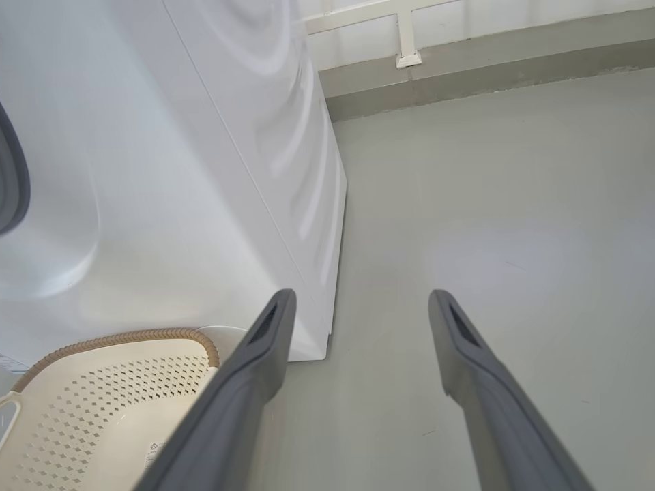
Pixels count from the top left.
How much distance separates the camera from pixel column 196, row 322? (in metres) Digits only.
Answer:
0.392
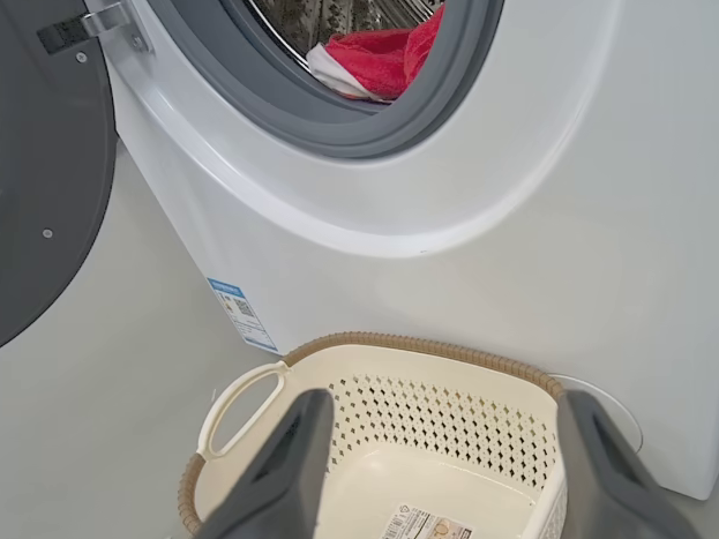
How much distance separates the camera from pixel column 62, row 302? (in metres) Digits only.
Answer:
1.036
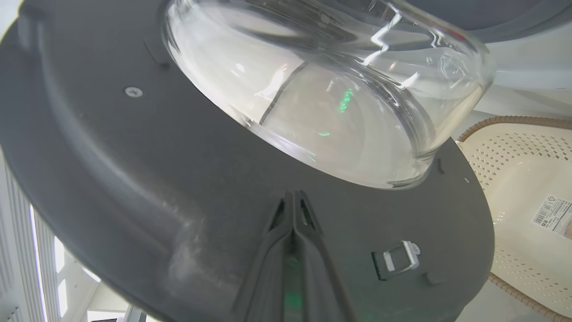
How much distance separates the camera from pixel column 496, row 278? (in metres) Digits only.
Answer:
0.298
